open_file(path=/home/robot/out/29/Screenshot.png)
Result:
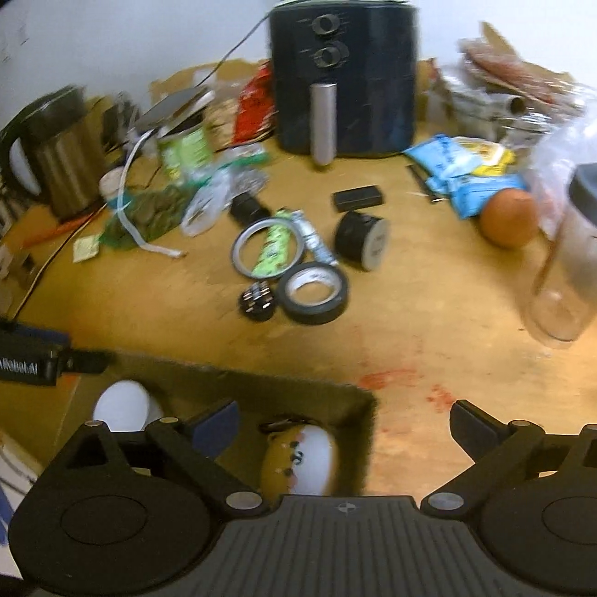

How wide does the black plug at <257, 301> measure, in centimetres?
3.7
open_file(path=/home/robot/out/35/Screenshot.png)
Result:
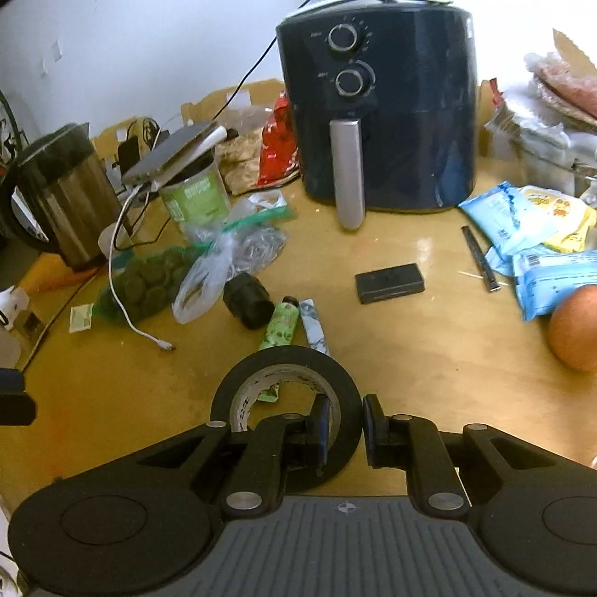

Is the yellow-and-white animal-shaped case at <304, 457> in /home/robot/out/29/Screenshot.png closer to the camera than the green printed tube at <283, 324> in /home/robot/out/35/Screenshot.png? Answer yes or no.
Yes
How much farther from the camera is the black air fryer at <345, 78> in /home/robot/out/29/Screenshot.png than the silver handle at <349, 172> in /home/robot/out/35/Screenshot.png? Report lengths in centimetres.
7.8
